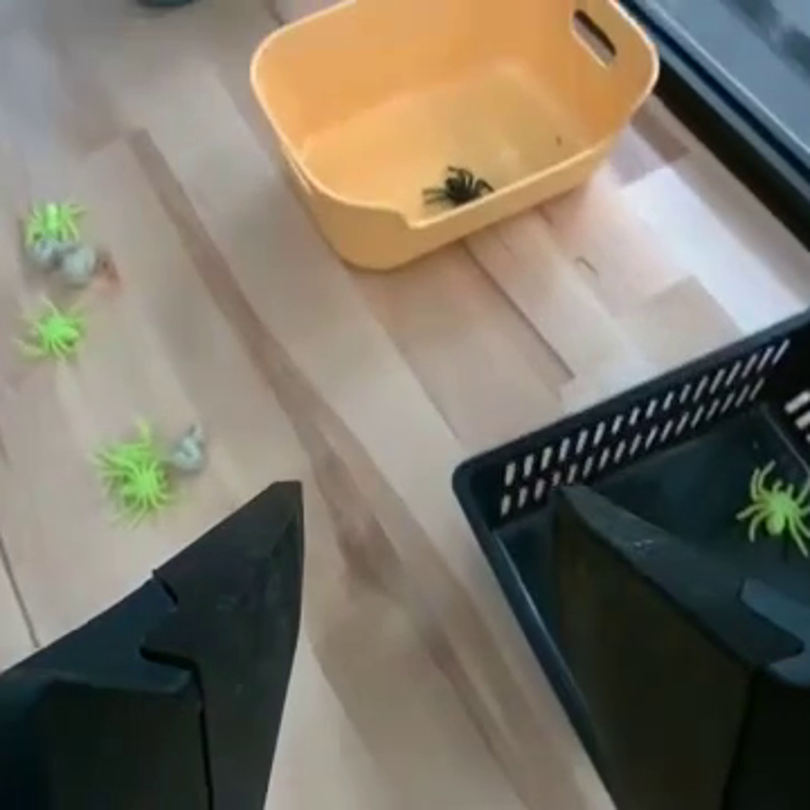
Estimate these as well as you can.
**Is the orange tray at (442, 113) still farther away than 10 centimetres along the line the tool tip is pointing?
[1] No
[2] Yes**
[2] Yes

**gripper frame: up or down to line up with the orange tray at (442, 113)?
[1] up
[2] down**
[1] up

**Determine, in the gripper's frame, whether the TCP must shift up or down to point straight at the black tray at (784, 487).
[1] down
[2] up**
[1] down

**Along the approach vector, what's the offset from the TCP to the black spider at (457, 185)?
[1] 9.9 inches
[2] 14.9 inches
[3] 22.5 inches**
[1] 9.9 inches

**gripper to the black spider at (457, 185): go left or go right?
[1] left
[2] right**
[2] right

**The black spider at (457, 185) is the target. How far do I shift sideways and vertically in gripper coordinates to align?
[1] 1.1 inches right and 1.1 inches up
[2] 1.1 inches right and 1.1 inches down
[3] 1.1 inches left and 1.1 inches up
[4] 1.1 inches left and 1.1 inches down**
[1] 1.1 inches right and 1.1 inches up

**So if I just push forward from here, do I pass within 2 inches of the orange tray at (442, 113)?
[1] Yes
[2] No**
[2] No

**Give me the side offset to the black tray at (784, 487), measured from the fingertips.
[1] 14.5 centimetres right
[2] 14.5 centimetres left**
[1] 14.5 centimetres right

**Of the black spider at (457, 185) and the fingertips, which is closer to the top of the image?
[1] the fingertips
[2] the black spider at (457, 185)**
[2] the black spider at (457, 185)

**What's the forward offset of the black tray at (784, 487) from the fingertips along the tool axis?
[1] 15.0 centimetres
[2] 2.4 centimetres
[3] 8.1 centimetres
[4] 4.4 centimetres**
[1] 15.0 centimetres

